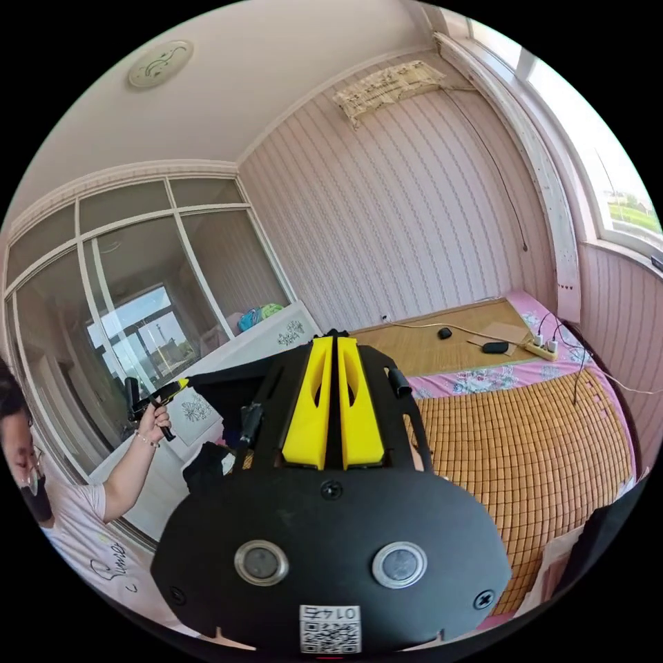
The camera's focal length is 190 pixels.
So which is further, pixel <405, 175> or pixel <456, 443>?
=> pixel <405, 175>
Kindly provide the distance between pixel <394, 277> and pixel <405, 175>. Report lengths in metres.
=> 0.96 m
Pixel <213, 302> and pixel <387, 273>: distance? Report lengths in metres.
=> 1.67 m
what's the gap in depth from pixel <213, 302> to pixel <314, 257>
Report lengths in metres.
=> 0.47 m
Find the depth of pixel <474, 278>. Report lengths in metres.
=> 1.43 m
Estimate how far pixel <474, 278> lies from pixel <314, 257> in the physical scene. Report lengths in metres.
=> 1.64 m
